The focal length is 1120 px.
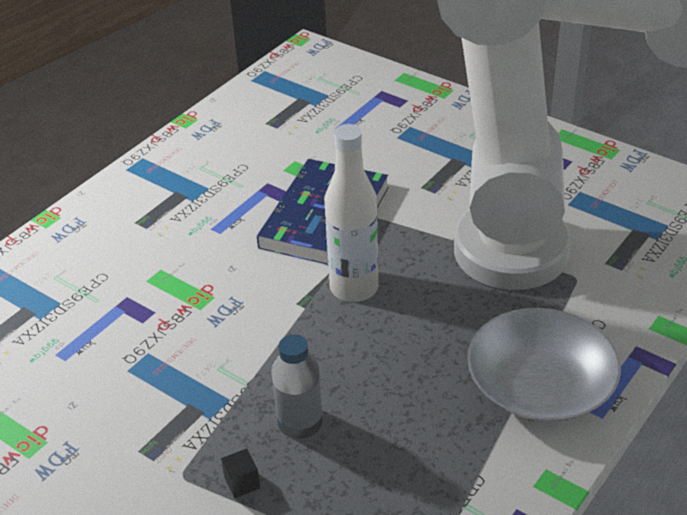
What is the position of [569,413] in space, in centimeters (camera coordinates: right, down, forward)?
(24.3, 16.8, 119.9)

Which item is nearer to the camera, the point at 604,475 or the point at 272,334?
the point at 604,475

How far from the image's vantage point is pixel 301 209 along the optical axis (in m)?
1.459

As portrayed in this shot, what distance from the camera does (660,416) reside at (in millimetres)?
2421

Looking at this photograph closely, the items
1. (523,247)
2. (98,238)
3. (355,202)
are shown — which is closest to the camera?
(355,202)

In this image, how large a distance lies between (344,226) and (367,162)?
0.307 meters

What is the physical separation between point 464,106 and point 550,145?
0.367 meters

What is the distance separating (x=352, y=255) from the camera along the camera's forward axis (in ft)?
4.291

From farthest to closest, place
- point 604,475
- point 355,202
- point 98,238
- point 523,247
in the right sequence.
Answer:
point 98,238
point 523,247
point 355,202
point 604,475

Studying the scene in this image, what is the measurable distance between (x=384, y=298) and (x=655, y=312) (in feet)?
1.063

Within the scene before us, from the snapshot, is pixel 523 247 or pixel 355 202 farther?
pixel 523 247

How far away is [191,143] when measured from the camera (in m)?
1.618

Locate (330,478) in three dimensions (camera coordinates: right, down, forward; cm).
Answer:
(-1.4, 23.0, 116.2)

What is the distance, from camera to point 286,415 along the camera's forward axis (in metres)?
1.181

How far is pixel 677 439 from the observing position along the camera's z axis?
93.41 inches

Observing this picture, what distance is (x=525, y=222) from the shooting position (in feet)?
4.274

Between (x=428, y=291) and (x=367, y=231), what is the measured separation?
0.424ft

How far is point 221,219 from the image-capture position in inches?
58.55

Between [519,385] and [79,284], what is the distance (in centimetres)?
56.1

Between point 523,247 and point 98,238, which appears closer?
point 523,247

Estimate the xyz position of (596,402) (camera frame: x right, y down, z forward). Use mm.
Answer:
(270, 156, 1193)

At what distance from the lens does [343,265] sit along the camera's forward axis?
1321 mm

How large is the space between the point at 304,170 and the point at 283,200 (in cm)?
6.9
